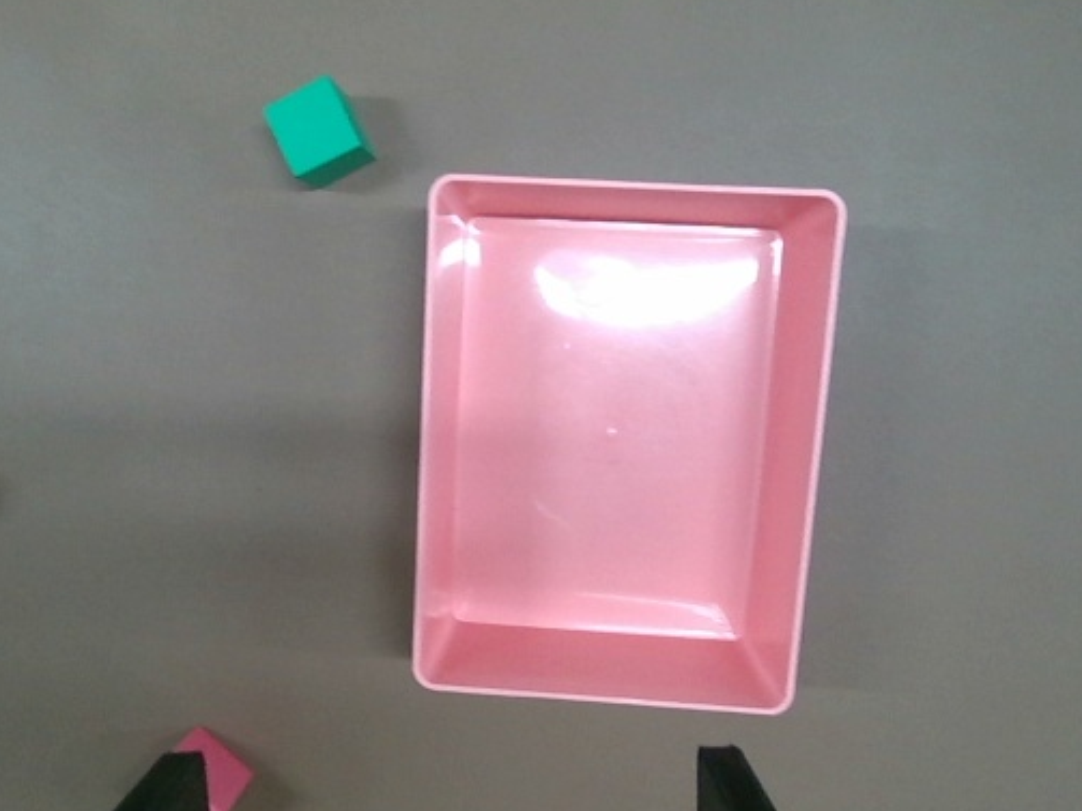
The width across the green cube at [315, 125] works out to 52 mm.
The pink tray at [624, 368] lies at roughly 591 mm from the camera.
